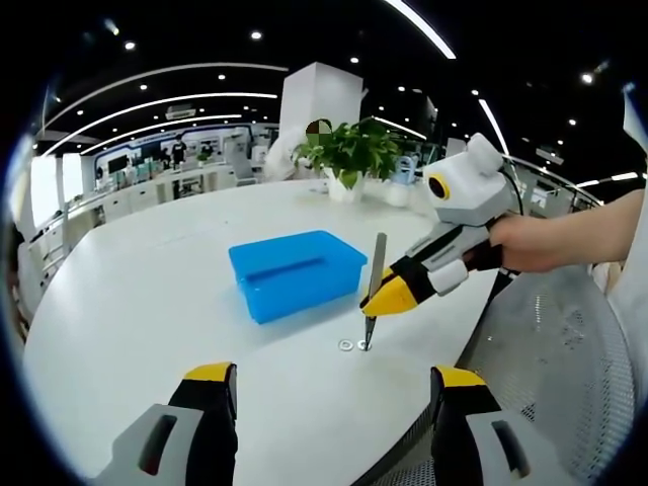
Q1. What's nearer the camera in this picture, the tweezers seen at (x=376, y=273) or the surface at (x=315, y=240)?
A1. The tweezers seen at (x=376, y=273).

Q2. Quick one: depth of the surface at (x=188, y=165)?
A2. Roughly 132.7 in.

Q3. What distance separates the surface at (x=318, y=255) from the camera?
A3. Roughly 14.8 in.

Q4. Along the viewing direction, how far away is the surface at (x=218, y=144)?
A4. Roughly 152.0 in.

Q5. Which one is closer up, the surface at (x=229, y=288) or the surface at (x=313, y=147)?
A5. The surface at (x=229, y=288).

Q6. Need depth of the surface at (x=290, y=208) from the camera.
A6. Roughly 26.5 in.

